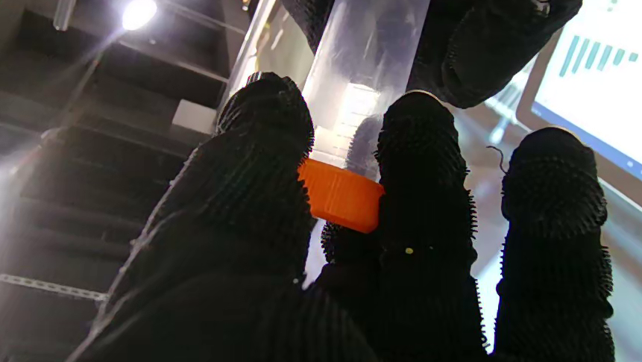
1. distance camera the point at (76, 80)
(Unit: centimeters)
roughly 427.7 cm
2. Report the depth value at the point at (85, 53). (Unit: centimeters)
roughly 444.0 cm
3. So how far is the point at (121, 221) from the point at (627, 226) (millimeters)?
roughly 3515 mm
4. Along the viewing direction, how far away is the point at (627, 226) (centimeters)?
roughly 58.0 cm
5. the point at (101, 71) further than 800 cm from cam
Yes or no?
no
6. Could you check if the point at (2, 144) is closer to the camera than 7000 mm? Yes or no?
yes
